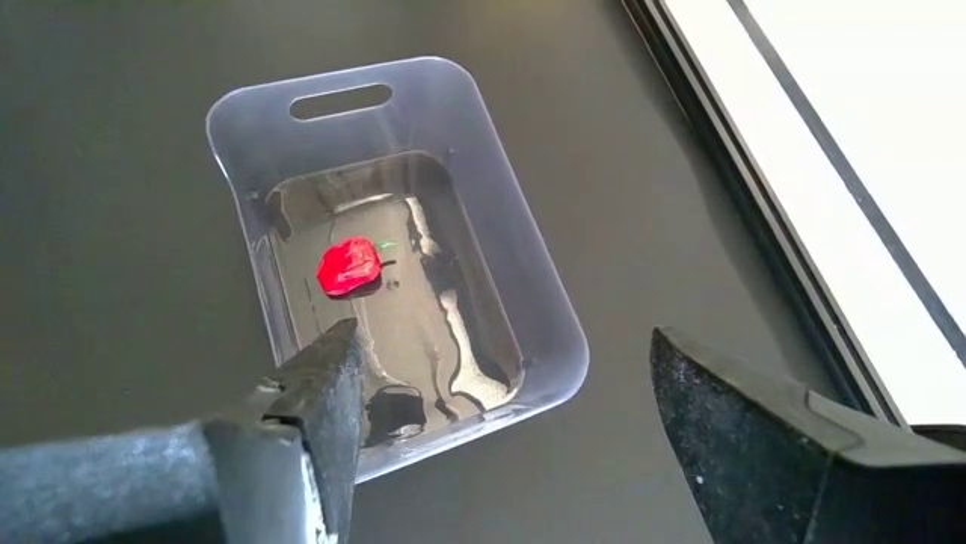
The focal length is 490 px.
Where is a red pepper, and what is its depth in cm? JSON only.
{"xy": [350, 266], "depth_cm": 28.5}
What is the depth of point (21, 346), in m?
0.264
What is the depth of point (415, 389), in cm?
29.0
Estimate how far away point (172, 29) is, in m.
0.348
